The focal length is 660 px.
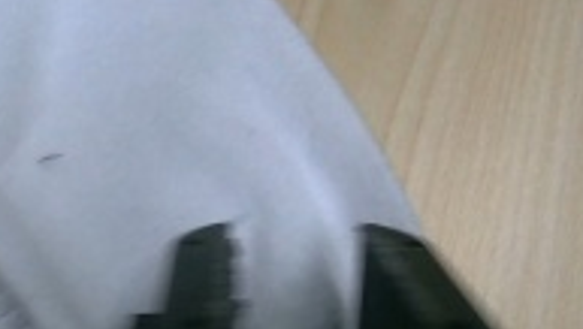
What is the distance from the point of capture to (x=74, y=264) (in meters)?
0.09

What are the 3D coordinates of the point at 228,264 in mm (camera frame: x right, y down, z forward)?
(-9, 14, 88)

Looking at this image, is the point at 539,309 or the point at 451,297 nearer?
the point at 451,297

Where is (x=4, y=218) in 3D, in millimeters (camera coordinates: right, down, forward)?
(-43, 8, 96)

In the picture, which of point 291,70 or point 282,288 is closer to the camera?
point 282,288

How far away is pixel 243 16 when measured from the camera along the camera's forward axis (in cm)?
13.3

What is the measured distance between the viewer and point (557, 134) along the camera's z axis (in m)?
0.15

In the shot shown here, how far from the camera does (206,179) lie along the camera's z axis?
106 millimetres

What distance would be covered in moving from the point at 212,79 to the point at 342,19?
42 mm

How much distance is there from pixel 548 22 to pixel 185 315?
12.2 cm

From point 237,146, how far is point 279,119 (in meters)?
0.01

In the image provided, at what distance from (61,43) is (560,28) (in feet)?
0.36

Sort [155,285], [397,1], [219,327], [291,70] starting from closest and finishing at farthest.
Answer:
[219,327], [155,285], [291,70], [397,1]

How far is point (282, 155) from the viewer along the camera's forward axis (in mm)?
111

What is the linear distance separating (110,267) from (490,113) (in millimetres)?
89

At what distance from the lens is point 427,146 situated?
0.455 feet

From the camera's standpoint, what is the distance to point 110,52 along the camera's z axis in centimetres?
12.0

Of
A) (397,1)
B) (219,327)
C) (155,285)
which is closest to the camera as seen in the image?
(219,327)

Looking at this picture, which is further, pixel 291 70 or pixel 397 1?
pixel 397 1

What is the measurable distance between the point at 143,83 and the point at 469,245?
0.07 metres

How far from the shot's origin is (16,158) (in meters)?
0.10

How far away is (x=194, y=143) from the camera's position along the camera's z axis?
4.36 inches

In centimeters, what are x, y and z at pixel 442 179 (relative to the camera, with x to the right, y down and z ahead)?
(3.0, 0.3, 13.6)
